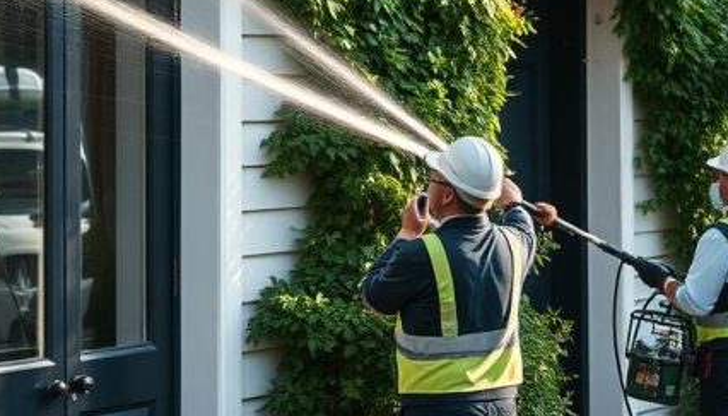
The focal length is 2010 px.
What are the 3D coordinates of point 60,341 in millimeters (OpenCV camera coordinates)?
(-1233, 543, 8158)

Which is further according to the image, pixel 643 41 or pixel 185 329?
pixel 643 41

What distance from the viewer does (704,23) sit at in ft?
40.6

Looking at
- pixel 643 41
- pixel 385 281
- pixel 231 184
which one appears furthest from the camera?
pixel 643 41

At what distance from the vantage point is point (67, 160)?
26.9 feet

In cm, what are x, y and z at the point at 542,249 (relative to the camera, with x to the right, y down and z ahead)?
(93, 21, 1058)

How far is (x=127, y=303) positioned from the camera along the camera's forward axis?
341 inches

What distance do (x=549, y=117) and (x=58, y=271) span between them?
4874 millimetres

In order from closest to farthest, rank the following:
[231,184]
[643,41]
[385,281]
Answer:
[385,281], [231,184], [643,41]

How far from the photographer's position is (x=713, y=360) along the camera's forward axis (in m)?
9.27

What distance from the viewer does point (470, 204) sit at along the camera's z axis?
7487mm

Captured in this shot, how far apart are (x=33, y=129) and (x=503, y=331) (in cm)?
209

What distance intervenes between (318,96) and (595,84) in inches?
134

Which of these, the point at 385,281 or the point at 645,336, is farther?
the point at 645,336

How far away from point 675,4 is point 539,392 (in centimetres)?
380

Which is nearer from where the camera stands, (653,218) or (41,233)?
(41,233)

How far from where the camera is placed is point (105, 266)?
8544 millimetres

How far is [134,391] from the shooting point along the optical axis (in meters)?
8.56

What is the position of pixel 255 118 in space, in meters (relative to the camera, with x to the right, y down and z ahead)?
(-0.48, -0.39, 8.92)

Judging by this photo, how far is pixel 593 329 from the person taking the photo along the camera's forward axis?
40.2ft

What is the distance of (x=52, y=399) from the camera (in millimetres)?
8080

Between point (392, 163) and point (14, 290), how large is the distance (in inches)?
79.0

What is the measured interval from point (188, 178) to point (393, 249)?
159 cm
